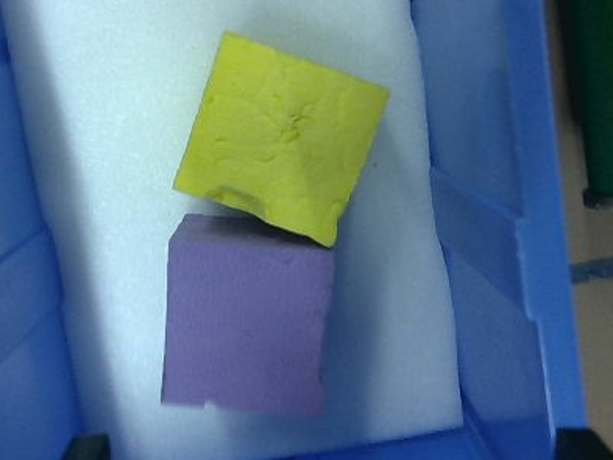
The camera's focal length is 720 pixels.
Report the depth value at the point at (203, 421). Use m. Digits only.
0.327
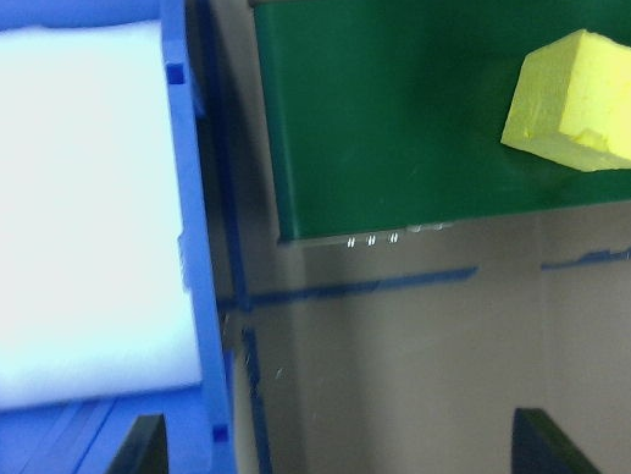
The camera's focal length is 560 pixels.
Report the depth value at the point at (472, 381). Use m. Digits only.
0.462
